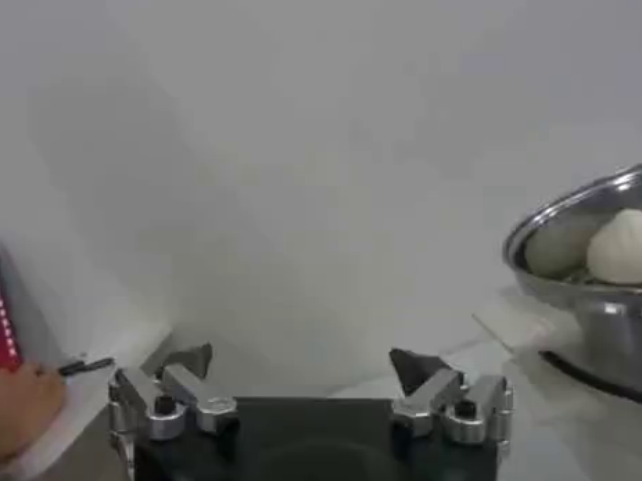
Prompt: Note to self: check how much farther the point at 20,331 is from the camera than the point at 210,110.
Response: 112 millimeters.

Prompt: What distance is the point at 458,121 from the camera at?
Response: 627 millimeters.

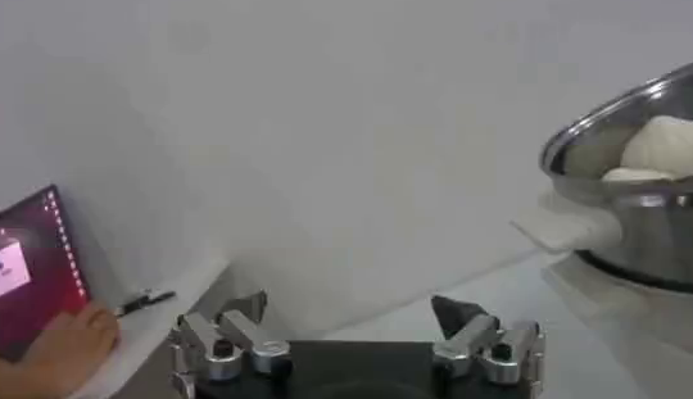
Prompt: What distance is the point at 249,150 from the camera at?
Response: 674 millimeters.

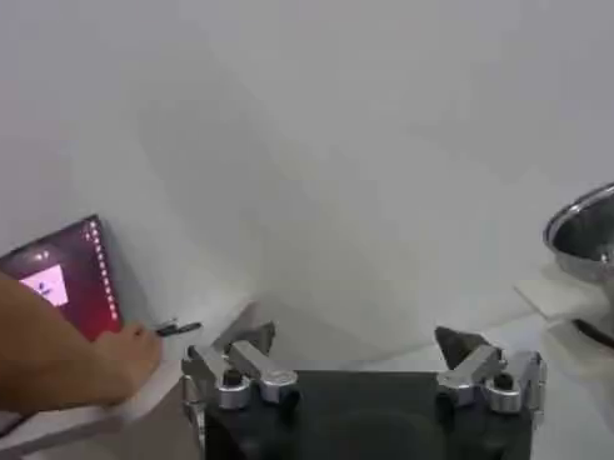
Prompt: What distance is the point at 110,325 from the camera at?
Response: 804 millimeters.

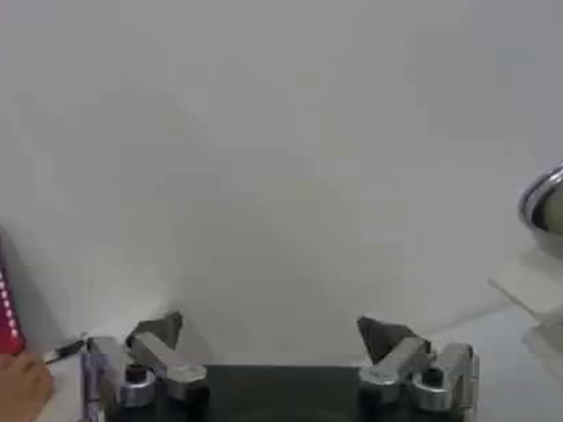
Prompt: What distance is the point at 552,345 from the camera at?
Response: 339 millimeters.

